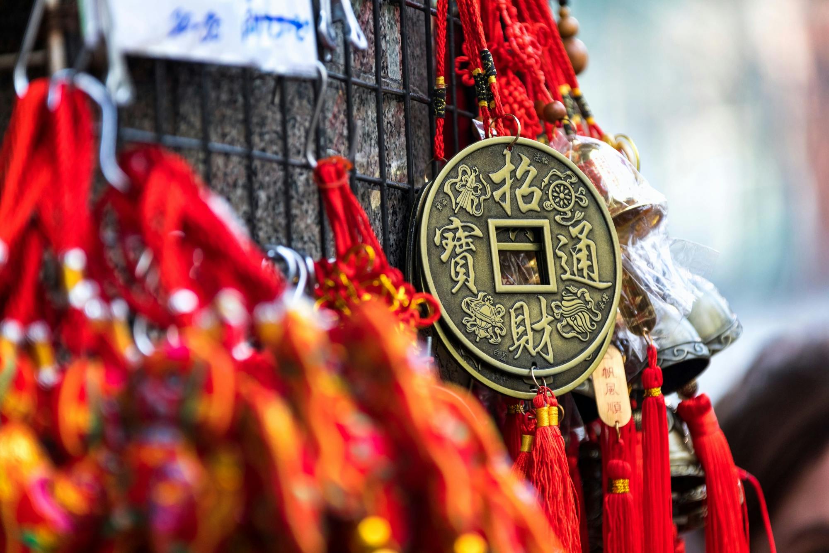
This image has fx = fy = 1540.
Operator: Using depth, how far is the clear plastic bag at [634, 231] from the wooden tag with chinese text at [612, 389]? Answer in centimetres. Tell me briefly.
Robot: Just about 5.7 centimeters.
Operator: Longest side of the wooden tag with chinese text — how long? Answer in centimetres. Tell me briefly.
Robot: Probably 2.6 centimeters.
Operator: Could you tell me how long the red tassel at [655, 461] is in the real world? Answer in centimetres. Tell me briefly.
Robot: I'd put the red tassel at [655, 461] at 7.0 centimeters.
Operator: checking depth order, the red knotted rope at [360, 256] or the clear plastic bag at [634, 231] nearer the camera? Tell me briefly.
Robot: I'd say the red knotted rope.
